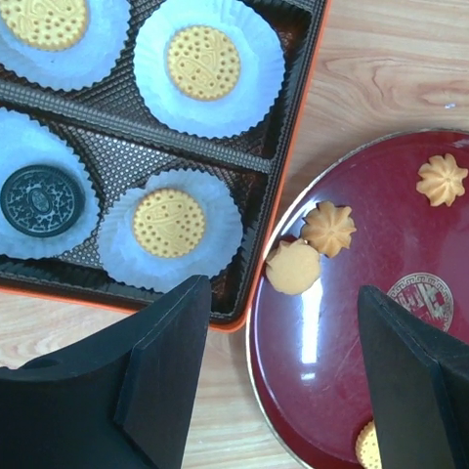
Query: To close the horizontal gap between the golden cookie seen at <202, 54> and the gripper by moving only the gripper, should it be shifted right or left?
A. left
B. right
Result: A
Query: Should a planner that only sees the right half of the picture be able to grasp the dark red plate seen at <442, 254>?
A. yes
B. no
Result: A
